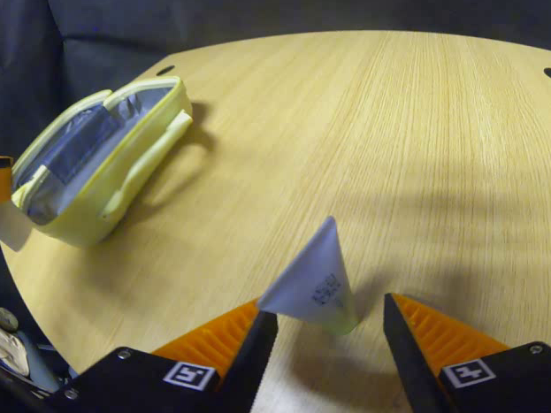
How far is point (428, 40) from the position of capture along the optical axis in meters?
0.364

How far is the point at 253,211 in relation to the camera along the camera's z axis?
256mm

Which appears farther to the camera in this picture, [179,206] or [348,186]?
[179,206]

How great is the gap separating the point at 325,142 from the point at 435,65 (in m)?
0.231

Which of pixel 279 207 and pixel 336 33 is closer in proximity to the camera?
pixel 279 207

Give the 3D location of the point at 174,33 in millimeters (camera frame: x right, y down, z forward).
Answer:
(-303, -518, 608)

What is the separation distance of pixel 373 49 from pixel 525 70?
0.263 meters

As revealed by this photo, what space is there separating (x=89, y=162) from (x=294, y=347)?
43.8 cm

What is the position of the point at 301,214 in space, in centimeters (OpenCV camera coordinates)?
(2.1, 0.8, 23.8)

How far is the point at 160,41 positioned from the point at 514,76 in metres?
0.859

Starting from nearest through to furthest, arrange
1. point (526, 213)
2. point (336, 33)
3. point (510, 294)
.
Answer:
point (510, 294) < point (526, 213) < point (336, 33)

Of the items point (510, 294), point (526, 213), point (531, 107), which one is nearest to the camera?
point (510, 294)

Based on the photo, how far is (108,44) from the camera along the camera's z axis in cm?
64.5

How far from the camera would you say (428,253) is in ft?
0.598

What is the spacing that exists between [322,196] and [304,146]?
0.076 meters

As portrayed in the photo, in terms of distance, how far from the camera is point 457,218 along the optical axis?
18.9cm

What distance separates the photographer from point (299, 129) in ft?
1.004

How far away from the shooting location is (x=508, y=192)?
0.601 ft

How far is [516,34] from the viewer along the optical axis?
28.2cm

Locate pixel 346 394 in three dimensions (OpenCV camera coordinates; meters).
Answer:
(0.037, 0.139, 0.140)

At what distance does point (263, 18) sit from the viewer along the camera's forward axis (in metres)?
0.497

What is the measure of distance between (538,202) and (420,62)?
29.1cm
